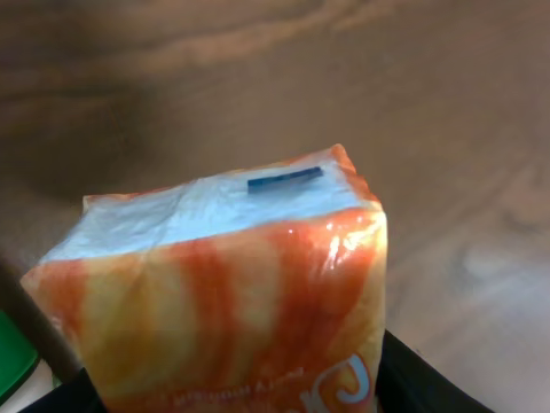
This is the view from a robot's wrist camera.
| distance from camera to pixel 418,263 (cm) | 26.8 |
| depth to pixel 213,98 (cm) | 20.7 |
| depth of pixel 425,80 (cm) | 28.3 |
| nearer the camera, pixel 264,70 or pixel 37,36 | pixel 37,36 |
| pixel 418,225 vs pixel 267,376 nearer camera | pixel 267,376 |
